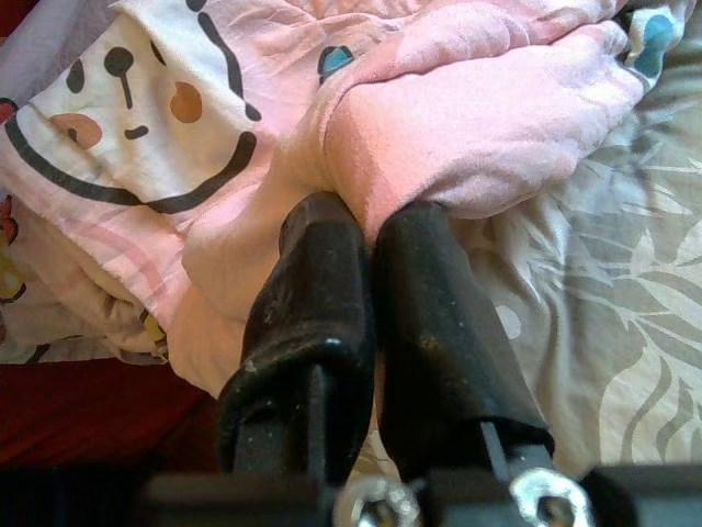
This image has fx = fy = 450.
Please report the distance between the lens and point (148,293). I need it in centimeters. 28.0 centimeters
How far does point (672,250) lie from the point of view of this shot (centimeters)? 25.4 centimeters
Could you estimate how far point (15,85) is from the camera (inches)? 13.2 inches
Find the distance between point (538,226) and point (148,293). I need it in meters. 0.244 meters
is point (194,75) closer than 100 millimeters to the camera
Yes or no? no
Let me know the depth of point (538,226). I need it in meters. 0.255 meters
